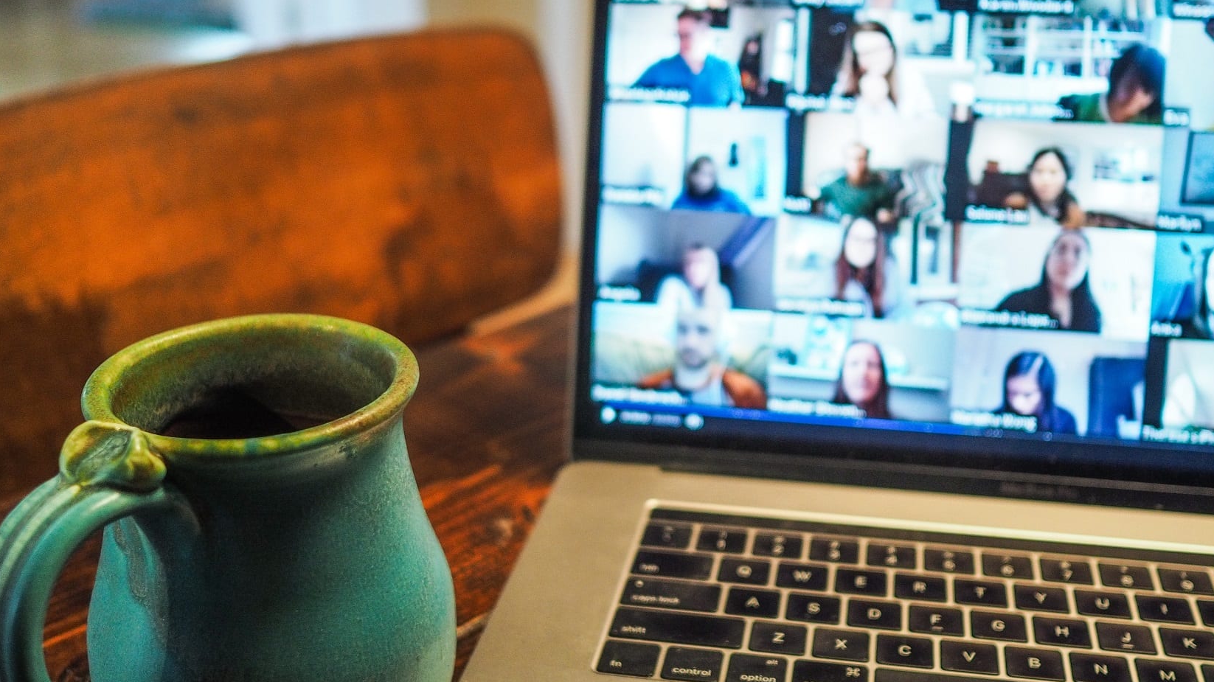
Operator: Longest visible extent of the shift key at pixel (677, 627)? Round it.
Robot: About 4 cm.
Operator: How long is the mug rim at pixel (264, 443) please? Round it.
Robot: About 9 cm.
Operator: Please estimate how far the mug rim at pixel (264, 443) lies from the ceramic mug at pixel (233, 558). Round it.
Robot: About 3 cm.
